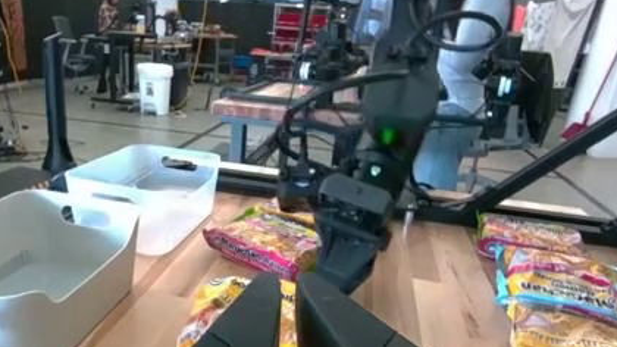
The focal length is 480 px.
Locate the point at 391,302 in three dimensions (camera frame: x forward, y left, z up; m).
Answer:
(0.496, -0.084, -0.133)

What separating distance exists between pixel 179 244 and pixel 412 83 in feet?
1.092

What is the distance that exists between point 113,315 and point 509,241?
1.540 feet

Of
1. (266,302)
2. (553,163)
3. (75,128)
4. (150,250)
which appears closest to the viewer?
(266,302)

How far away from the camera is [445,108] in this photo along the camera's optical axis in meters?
1.882

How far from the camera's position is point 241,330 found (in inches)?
2.84

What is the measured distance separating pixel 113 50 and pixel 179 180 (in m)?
5.344

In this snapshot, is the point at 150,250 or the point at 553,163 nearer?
the point at 150,250

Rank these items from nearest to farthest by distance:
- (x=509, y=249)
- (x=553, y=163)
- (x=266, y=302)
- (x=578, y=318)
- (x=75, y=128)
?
(x=266, y=302)
(x=578, y=318)
(x=509, y=249)
(x=553, y=163)
(x=75, y=128)

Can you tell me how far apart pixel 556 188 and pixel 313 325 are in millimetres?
4086

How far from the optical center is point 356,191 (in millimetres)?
374

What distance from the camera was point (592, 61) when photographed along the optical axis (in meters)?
5.291

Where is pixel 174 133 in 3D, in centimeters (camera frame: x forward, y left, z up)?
(468.8, 135.0, 40.5)

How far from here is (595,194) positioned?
367.5 cm

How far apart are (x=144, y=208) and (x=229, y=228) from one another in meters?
0.101

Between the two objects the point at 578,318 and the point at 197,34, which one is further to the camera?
the point at 197,34

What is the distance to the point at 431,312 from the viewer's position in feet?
1.597

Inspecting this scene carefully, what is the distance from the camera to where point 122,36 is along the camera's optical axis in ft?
17.238

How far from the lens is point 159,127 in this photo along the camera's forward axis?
490.0 centimetres

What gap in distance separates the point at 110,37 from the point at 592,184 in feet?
15.897

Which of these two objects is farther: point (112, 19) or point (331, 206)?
point (112, 19)

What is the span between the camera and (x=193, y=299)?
1.484ft

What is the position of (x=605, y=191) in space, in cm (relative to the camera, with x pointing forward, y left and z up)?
(379.0, -217.6, -14.7)
